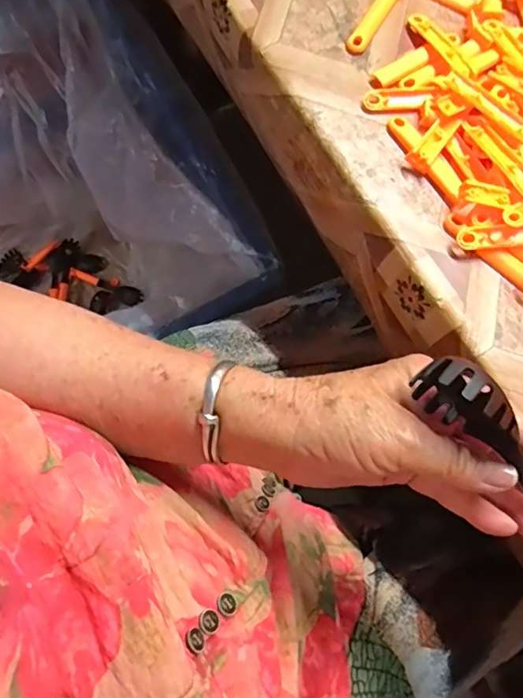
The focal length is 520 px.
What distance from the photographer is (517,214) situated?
1.017 feet

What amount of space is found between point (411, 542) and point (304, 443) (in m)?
0.247

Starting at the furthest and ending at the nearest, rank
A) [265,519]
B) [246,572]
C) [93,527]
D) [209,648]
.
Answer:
[265,519] > [246,572] > [209,648] > [93,527]

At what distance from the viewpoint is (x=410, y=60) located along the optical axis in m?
0.364

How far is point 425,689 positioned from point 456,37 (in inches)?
18.85

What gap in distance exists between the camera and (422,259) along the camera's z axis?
32.2 centimetres

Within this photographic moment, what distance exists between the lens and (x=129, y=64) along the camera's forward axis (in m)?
0.714

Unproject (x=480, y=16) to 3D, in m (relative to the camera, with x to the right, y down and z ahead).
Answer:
(0.159, -0.242, 0.371)

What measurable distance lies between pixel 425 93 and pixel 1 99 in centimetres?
64.9

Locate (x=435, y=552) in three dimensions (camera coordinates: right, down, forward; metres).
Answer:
(0.143, 0.166, 0.421)

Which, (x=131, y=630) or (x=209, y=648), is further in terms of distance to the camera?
(x=209, y=648)

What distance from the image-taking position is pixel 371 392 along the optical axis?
24.4cm

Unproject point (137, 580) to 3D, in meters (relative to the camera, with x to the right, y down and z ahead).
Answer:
(-0.047, 0.087, 0.196)

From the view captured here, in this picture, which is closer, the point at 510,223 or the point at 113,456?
the point at 113,456

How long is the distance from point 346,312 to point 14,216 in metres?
0.730

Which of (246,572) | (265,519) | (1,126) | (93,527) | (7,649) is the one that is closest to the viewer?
(7,649)

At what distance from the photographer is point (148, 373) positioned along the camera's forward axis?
10.25 inches

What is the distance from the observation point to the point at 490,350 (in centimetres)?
30.3

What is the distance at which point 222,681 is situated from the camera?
0.836 ft

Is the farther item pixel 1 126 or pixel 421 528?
pixel 1 126

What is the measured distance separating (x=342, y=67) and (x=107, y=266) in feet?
2.626

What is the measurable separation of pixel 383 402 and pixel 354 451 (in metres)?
0.027

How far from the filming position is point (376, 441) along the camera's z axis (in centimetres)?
23.2
